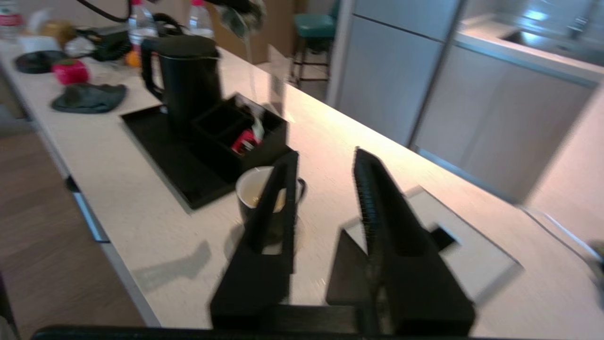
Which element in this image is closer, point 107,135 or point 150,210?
point 150,210

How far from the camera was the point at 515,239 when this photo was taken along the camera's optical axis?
0.52m

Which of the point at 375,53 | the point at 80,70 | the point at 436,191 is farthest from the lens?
the point at 375,53

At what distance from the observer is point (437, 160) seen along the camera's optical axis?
1.78 metres

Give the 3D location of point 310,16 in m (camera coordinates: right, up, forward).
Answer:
(0.065, 1.232, 2.408)

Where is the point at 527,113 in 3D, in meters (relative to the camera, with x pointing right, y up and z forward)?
(1.008, 0.258, 1.345)

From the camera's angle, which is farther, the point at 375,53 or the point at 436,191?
the point at 375,53

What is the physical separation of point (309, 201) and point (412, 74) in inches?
52.96

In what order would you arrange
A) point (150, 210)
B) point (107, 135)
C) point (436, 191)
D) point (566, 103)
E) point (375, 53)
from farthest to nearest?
point (375, 53)
point (566, 103)
point (107, 135)
point (436, 191)
point (150, 210)

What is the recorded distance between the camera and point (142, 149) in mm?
631

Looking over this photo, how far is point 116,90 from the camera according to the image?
2.565ft

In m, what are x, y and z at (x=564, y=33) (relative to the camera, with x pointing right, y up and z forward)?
(1.315, 0.690, 1.507)

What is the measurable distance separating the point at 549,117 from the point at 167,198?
1529 millimetres

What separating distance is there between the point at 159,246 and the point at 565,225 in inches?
27.60

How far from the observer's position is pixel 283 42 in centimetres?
315.9

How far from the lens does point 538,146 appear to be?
4.445 feet

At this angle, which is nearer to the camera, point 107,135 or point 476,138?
point 107,135

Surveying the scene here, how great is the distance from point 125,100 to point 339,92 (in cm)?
150.5

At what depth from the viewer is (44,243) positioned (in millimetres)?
1388

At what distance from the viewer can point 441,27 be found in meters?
1.44

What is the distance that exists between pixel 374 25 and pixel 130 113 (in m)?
1.45

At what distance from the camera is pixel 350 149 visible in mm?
687

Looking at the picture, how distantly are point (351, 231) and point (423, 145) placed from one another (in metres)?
1.63
